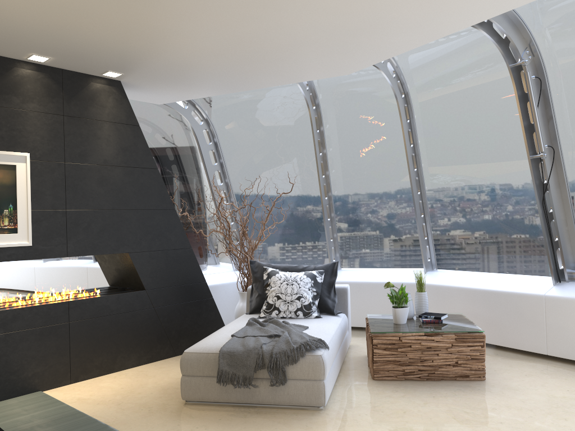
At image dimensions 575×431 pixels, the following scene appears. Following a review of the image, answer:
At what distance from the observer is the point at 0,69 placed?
13.8ft

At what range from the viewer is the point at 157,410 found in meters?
3.81

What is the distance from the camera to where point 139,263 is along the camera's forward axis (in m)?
5.11

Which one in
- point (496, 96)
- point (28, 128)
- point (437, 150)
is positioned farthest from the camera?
point (437, 150)

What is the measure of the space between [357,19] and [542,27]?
1.89 metres

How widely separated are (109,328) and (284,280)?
1776 millimetres

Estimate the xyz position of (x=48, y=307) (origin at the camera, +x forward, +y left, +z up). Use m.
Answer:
(4.42, 2.12, -0.82)

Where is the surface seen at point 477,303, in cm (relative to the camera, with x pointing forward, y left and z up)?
(537, -205, -95)

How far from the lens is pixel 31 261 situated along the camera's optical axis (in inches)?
184

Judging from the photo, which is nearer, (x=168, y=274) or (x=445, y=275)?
(x=168, y=274)

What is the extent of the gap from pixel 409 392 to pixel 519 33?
10.9 feet

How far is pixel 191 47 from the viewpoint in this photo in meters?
4.17

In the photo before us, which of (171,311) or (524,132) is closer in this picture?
(524,132)

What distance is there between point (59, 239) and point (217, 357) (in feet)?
6.18

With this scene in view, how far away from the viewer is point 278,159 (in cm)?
683

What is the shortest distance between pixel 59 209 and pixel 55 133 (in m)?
0.69

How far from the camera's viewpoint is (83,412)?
12.6 feet

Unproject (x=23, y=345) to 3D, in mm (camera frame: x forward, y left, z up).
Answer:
(4258, 2254, -1116)

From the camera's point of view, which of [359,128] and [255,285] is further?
[359,128]

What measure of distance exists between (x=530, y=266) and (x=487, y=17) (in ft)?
9.33

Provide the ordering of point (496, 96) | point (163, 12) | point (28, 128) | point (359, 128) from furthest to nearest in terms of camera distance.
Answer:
point (359, 128) → point (496, 96) → point (28, 128) → point (163, 12)

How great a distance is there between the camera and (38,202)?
439cm

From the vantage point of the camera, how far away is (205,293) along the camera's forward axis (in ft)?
18.8
